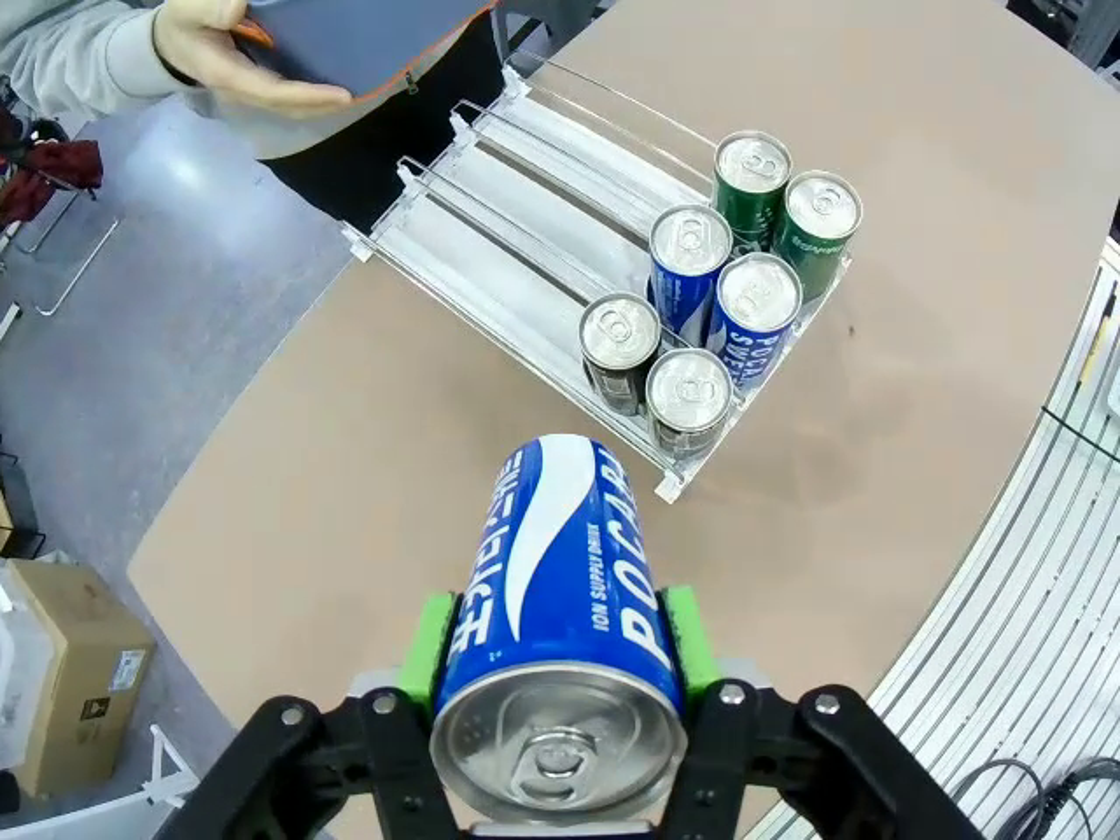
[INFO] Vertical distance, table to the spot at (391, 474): 0.000 metres
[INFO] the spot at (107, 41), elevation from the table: 0.301 metres
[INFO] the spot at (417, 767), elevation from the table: 0.396 metres
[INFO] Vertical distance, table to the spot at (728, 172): 0.142 metres
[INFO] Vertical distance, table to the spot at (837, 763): 0.386 metres
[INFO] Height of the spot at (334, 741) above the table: 0.390 metres
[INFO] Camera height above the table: 0.489 metres
